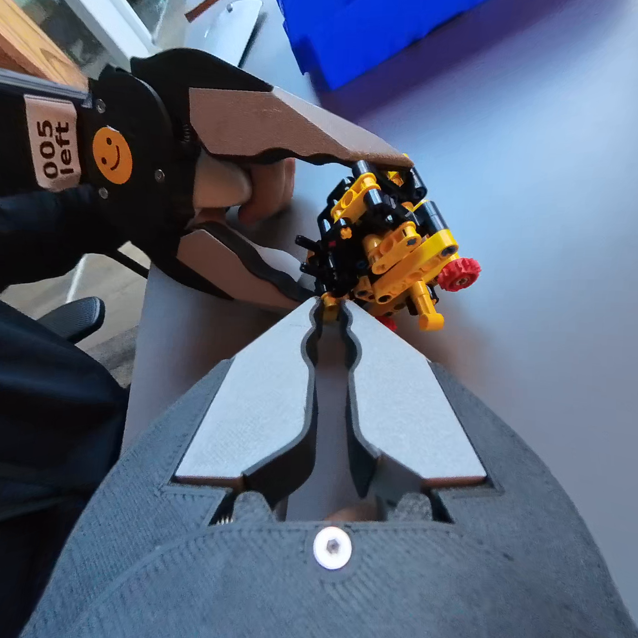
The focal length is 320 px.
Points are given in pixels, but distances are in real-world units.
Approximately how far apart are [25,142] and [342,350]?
6.61 inches

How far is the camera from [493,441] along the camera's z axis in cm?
6.9

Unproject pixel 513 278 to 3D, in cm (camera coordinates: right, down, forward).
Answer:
(9.9, -2.0, 15.6)

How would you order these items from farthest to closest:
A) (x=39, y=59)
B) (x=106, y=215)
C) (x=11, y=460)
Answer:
(x=39, y=59) → (x=11, y=460) → (x=106, y=215)

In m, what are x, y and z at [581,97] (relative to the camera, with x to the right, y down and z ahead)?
(0.158, -0.132, 0.188)

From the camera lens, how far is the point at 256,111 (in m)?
0.137

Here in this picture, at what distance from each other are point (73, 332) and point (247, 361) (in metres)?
0.526

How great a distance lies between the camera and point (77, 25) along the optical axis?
3.510 m

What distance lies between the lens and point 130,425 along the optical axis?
0.742ft

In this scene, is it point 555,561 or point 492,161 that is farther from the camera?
point 492,161

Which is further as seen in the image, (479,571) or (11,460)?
(11,460)

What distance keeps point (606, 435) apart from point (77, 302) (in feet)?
2.128

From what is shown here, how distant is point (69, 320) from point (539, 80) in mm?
629

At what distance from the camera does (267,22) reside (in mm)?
477

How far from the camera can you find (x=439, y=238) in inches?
4.45

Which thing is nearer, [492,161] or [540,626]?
[540,626]

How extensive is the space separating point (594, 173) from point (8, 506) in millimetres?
435

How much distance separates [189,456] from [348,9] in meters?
0.339

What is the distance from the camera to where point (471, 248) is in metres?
0.174

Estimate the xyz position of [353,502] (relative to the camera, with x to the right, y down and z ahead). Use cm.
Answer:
(1.7, 8.5, 14.1)

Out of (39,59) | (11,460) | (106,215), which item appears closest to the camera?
(106,215)

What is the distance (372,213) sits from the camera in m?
0.116

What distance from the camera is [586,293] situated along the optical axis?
0.455 feet
